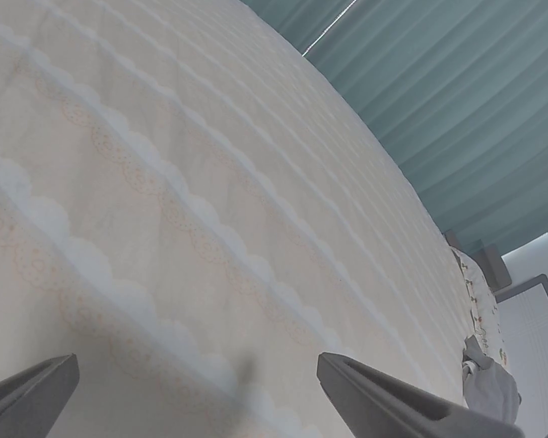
Q1. What's the camera depth reading for the surface at 109,256? Use inches. Tell me briefly.
A1. The depth is 4.2 inches.

Q2. From where this photo was taken, how far away is the surface at 299,261? Use inches. Tell me briefly.
A2. It's 8.7 inches away.

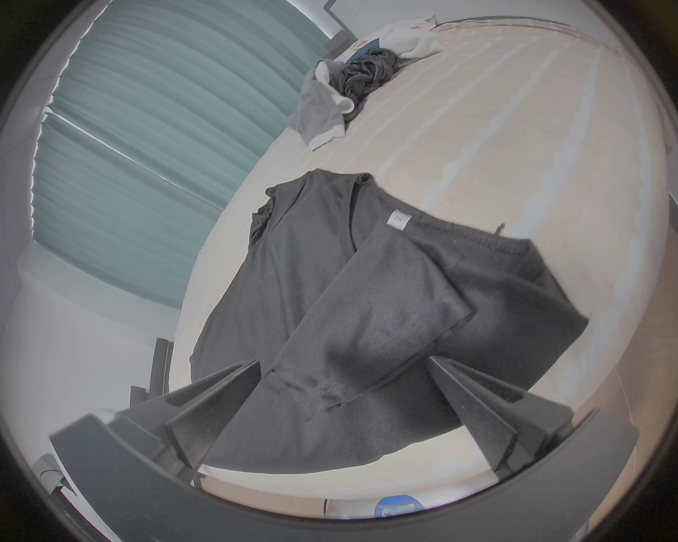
Q3. What's the camera depth reading for the surface at 194,168? Use inches. Tell me briefly.
A3. The depth is 45.0 inches.

Q4. From where this photo was taken, how far away is the surface at 292,184? Use inches. Tell me briefly.
A4. It's 12.8 inches away.

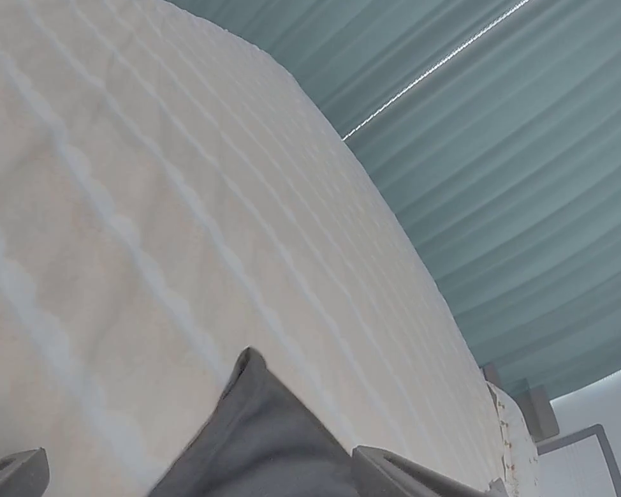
Q5. What's the camera depth reading for the surface at 475,302? Use inches. Tell me briefly.
A5. The depth is 64.6 inches.

Q6. From where this photo was taken, how far away is the surface at 6,126? Use inches. Tell me briefly.
A6. It's 5.4 inches away.

